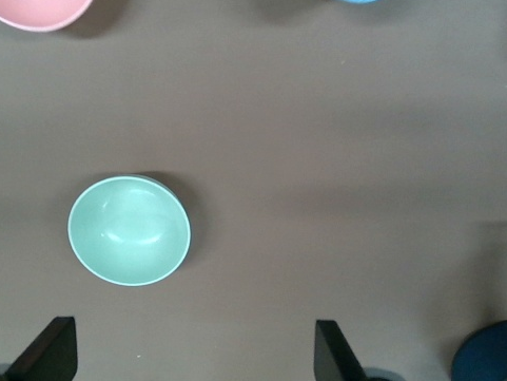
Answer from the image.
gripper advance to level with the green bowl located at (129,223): 0.34 m
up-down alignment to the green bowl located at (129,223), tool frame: 0.03 m down
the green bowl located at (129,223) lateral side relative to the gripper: left
